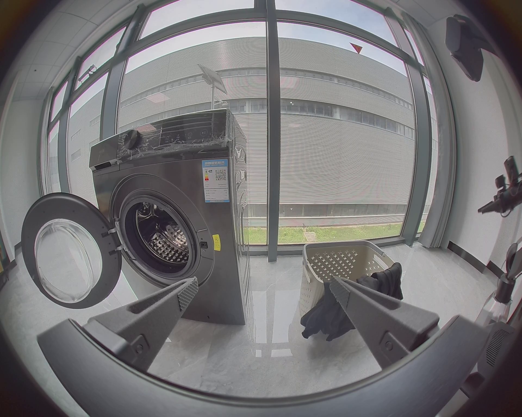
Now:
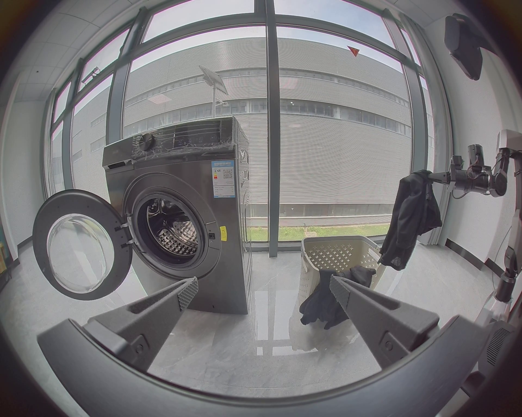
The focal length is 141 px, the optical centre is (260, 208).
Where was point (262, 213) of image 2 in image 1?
[261, 213]
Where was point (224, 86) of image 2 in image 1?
[224, 85]
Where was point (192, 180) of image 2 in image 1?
[181, 182]
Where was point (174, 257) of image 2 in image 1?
[166, 265]
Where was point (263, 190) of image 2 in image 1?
[262, 190]
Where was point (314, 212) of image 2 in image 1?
[315, 214]
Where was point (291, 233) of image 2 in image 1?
[290, 233]
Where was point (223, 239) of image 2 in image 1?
[217, 248]
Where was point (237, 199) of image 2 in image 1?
[231, 203]
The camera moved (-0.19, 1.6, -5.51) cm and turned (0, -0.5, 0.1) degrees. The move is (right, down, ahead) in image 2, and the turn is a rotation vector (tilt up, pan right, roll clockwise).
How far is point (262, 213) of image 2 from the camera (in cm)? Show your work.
Match in image 1: (261, 213)
Lens distortion: small
Corrected for the turn = (261, 213) rotated by (0, 0.5, -0.1) degrees = (262, 213)
Shift in x = 262 - 262 = 0 px, too small to triangulate
Estimated depth ≈ 110.5 cm
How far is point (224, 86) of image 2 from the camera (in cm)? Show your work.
Match in image 1: (224, 85)
Lens distortion: too large to triangulate
Estimated depth ≈ 84.6 cm
